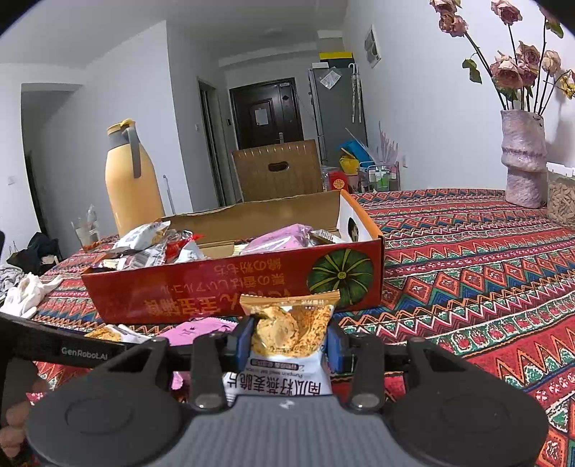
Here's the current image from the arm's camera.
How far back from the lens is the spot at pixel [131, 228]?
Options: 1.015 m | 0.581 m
0.581 m
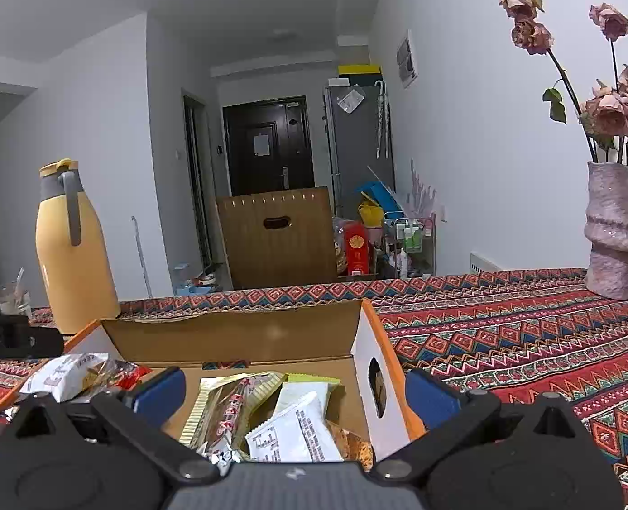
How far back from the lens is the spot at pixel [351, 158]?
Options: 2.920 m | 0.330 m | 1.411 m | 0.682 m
2.920 m
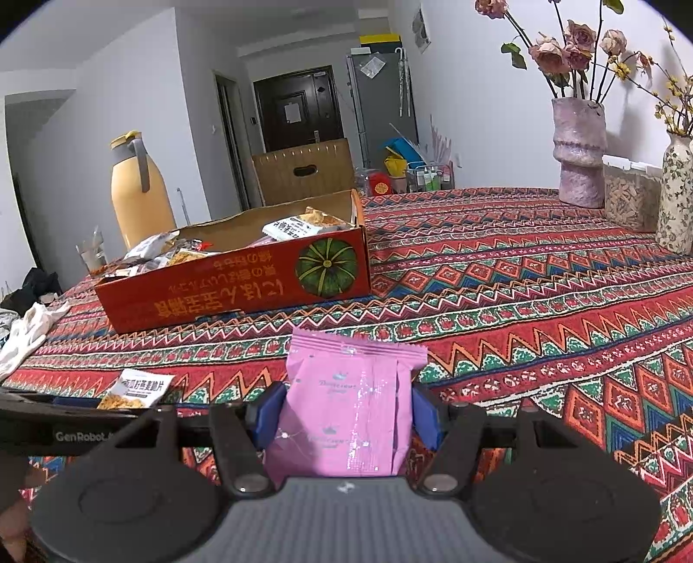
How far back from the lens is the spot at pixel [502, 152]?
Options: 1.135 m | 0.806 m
1.135 m
